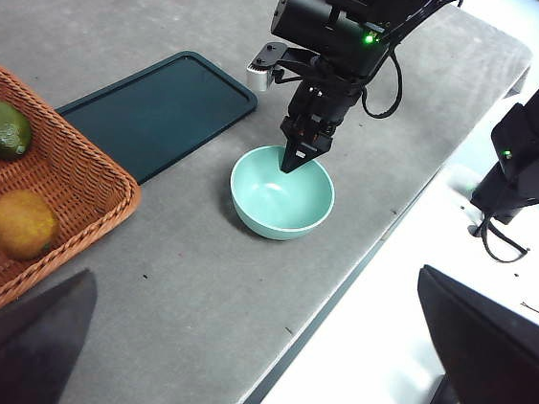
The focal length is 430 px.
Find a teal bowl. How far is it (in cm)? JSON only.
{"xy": [282, 195], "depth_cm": 53.9}
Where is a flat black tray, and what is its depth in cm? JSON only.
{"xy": [161, 107], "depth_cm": 61.4}
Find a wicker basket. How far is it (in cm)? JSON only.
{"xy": [90, 185], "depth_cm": 47.8}
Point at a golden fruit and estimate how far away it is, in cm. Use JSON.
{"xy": [23, 224], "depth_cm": 40.9}
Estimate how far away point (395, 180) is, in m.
0.602
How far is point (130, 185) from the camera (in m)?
0.445
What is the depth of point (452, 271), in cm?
51.9
